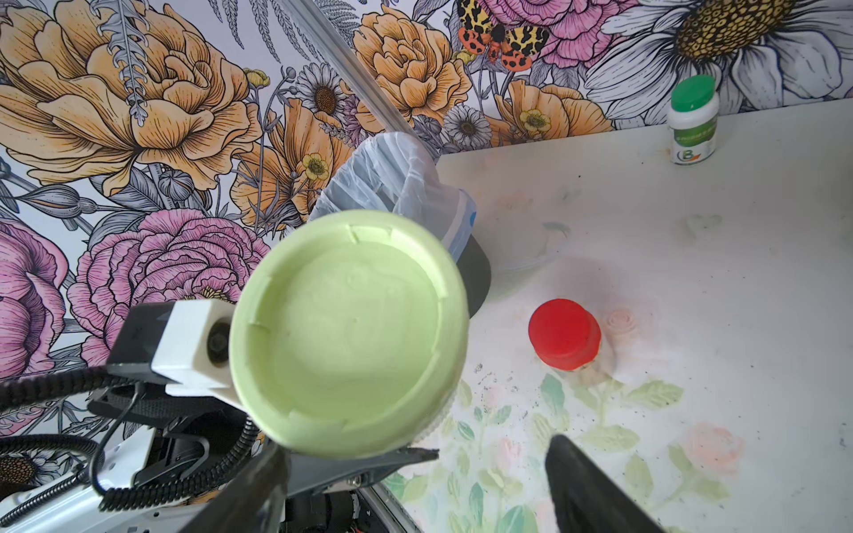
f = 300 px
Left or right of the gripper: the red lid at <564, 330>?

My answer: right.

How far forward until the jaws are level with the red lid at <564, 330>?

Something like 8.0 inches.

